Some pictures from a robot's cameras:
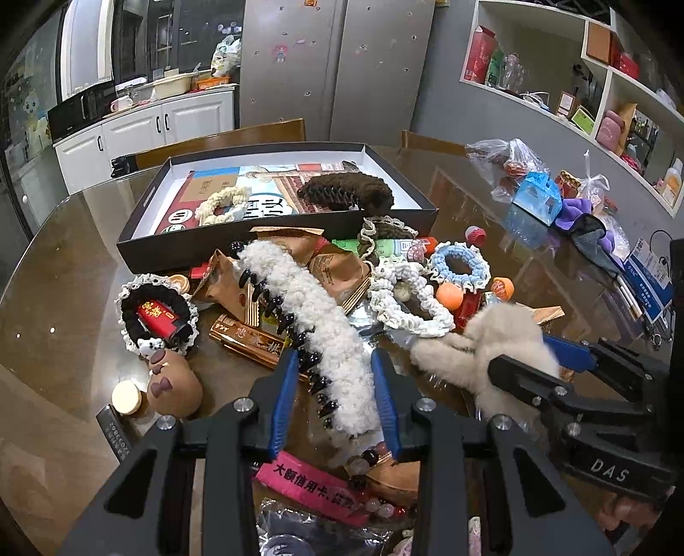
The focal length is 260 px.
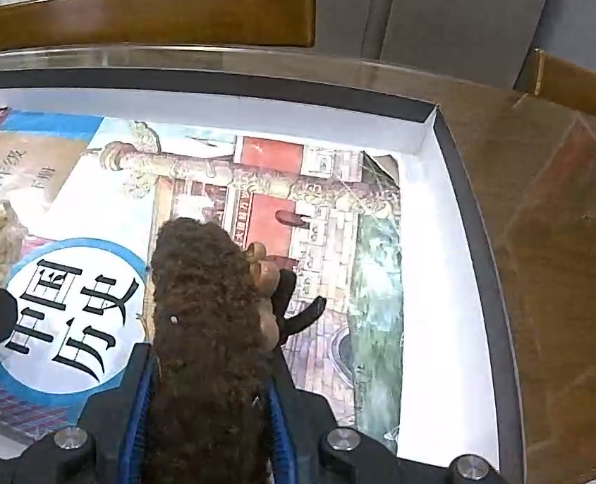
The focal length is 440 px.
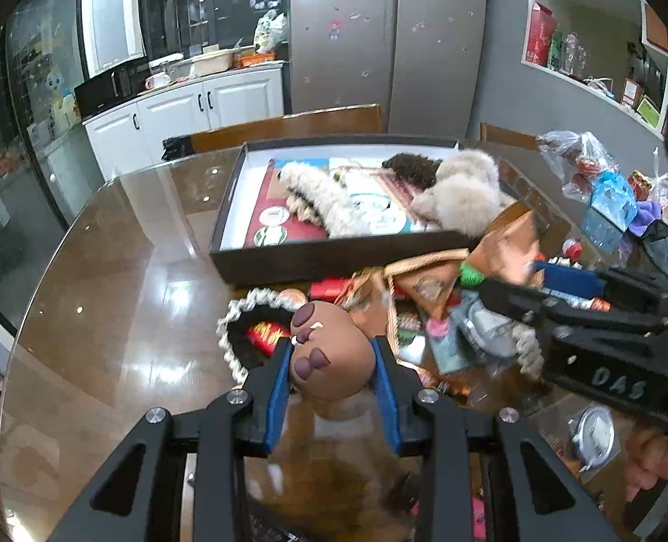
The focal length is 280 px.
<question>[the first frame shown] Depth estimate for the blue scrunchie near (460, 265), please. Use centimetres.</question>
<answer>24.6 centimetres.</answer>
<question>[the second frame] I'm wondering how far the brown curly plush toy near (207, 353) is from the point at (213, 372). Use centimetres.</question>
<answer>0.5 centimetres.</answer>
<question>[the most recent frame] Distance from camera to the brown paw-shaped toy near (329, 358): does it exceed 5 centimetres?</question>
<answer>Yes.</answer>
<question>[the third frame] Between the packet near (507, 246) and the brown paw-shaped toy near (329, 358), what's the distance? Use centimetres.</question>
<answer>11.0 centimetres.</answer>
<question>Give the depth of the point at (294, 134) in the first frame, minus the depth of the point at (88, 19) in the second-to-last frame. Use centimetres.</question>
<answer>13.3 centimetres.</answer>
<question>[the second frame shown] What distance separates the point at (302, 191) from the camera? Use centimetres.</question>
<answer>22.1 centimetres.</answer>
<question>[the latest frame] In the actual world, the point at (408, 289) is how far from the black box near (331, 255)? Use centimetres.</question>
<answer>6.1 centimetres.</answer>
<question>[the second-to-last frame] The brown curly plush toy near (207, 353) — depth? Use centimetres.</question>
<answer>9.7 centimetres.</answer>
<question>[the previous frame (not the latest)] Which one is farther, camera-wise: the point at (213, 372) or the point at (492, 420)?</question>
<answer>The point at (492, 420).</answer>
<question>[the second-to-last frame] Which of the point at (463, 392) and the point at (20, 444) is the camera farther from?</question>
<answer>The point at (463, 392).</answer>
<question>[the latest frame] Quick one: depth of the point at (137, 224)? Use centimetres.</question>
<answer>28.5 centimetres.</answer>
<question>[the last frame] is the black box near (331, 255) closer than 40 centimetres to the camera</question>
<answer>Yes.</answer>
